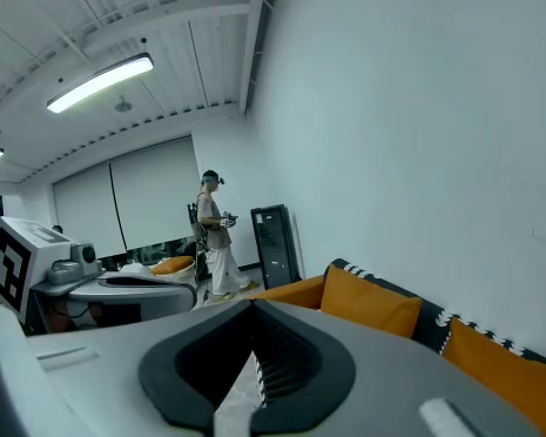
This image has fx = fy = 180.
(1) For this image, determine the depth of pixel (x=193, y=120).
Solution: 108.3 inches
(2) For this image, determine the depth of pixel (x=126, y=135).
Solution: 98.9 inches
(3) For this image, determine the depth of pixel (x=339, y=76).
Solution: 28.7 inches
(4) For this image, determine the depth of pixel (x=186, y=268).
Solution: 91.6 inches
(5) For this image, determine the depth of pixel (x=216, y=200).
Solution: 114.5 inches
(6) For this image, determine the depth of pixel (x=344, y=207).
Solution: 40.8 inches
